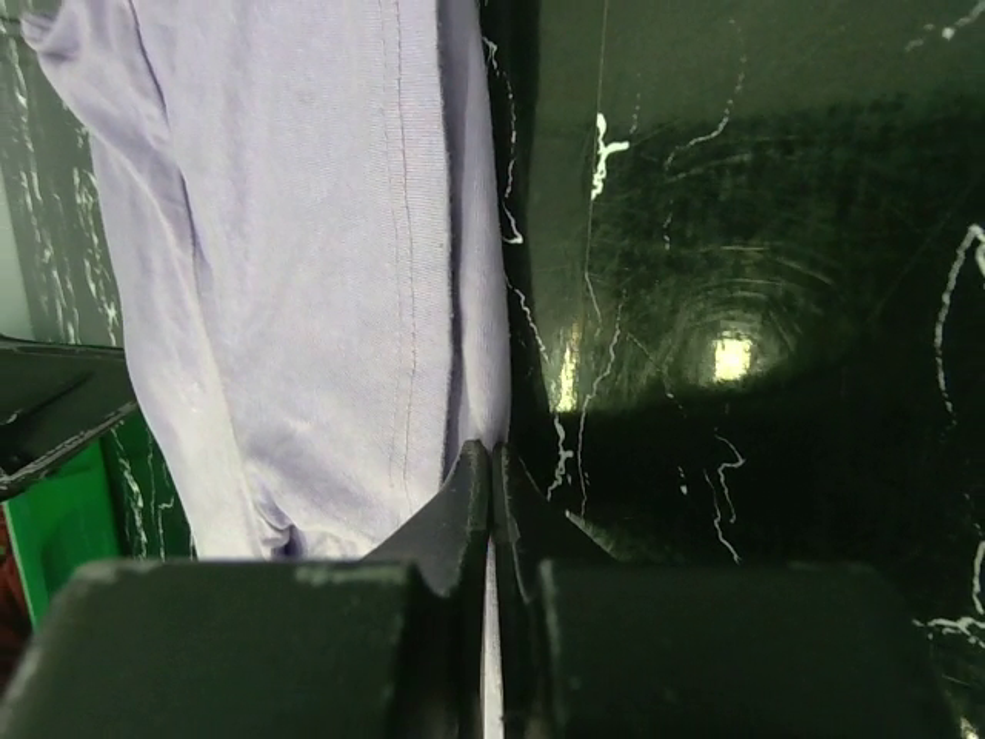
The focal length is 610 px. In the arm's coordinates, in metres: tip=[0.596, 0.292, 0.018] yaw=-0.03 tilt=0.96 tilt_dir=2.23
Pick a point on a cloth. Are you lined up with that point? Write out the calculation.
Cloth: pixel (293, 150)
Where the gripper would land, going straight down: (505, 450)
Error right in the picture ~ -0.069 m
Error up in the picture ~ 0.080 m
Picture right, in the arm's axes = (cos(yaw), sin(yaw)) = (cos(-0.03), sin(-0.03)) = (1.000, -0.030)
Picture up, in the arm's axes = (-sin(yaw), cos(yaw)) = (0.030, 1.000)
Move = error right * picture right + error up * picture up = -0.069 * (1.000, -0.030) + 0.080 * (0.030, 1.000) = (-0.067, 0.082) m
Target = tip + move = (0.596, 0.292) + (-0.067, 0.082) = (0.529, 0.374) m
Distance to move = sqrt((-0.067)**2 + 0.082**2) = 0.106 m
Lined up (within 0.02 m)? 0.106 >= 0.02, so no
